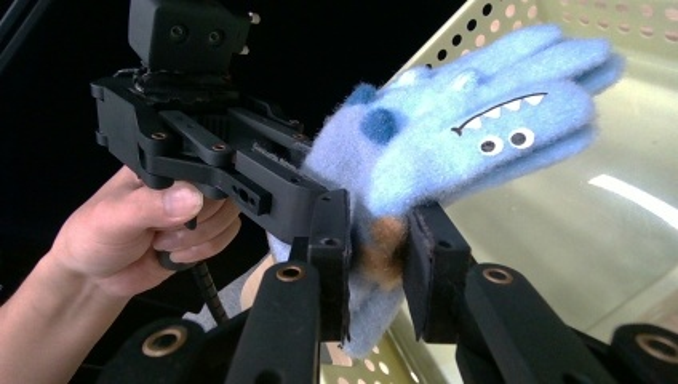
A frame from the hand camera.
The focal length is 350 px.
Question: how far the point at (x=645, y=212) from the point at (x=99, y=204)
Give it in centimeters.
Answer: About 29.0 centimeters, straight-line.

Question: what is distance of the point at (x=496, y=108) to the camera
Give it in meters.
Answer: Somewhere near 0.109 meters.

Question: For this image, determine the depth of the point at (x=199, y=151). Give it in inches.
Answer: 5.1 inches.

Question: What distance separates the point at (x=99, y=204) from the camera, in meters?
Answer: Looks like 0.169 meters.

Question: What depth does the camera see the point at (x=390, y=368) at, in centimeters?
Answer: Close to 23.0 centimeters.

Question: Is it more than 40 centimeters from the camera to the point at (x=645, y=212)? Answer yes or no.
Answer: No.

